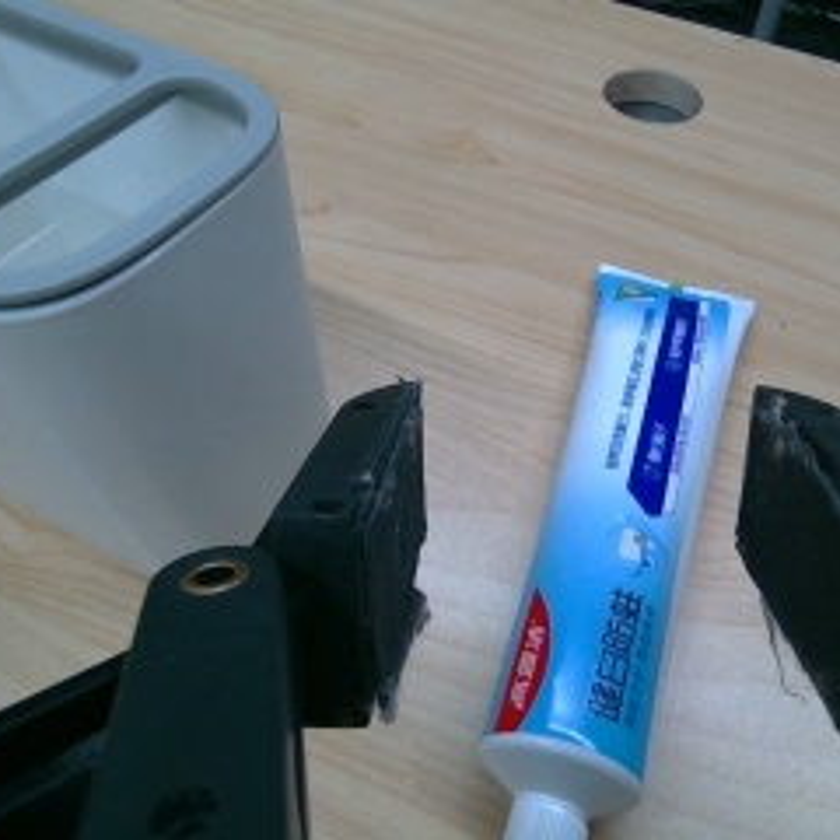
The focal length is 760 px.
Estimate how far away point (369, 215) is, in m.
0.308
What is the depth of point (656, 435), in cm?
21.5
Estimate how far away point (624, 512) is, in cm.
19.4
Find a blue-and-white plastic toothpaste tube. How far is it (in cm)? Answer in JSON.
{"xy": [565, 750], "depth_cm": 15.6}
